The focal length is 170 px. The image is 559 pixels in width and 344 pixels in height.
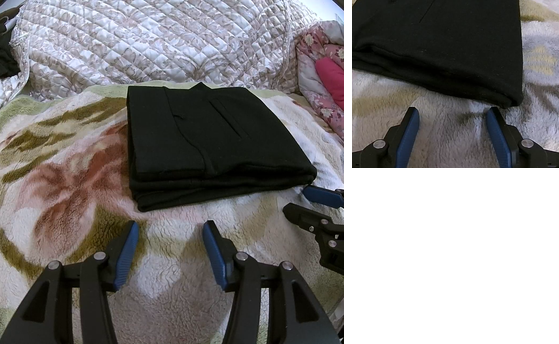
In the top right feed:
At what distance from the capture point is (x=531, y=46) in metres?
0.155

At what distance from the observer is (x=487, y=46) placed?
122mm

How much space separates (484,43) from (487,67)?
23 mm

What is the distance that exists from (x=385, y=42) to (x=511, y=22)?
11.0 cm

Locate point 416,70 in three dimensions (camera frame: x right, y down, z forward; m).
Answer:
(-0.030, -0.010, 0.124)

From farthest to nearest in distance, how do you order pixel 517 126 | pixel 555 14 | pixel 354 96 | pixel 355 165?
pixel 555 14 → pixel 354 96 → pixel 517 126 → pixel 355 165

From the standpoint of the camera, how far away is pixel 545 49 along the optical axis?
5.95 inches

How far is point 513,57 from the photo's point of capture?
119 mm

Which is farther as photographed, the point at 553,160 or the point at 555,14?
the point at 555,14

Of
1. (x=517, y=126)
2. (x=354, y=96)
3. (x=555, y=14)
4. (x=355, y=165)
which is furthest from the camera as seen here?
(x=555, y=14)

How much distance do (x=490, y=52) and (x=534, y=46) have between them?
67 millimetres

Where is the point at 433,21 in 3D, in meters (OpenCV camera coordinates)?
(-0.021, -0.057, 0.146)

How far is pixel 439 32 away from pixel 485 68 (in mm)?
52

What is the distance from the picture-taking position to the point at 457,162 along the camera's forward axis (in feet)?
0.330

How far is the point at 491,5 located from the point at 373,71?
0.426ft

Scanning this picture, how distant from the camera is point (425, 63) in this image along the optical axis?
11.2 centimetres

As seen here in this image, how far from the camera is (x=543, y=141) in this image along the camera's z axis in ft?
0.335

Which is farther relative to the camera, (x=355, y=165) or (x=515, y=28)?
(x=515, y=28)

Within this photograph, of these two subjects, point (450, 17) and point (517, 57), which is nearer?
point (517, 57)

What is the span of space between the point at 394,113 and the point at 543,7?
212mm

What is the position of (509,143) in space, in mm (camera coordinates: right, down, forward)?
(27, 31, 78)

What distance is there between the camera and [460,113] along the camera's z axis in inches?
4.80

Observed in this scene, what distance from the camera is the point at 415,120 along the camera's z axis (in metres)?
0.107
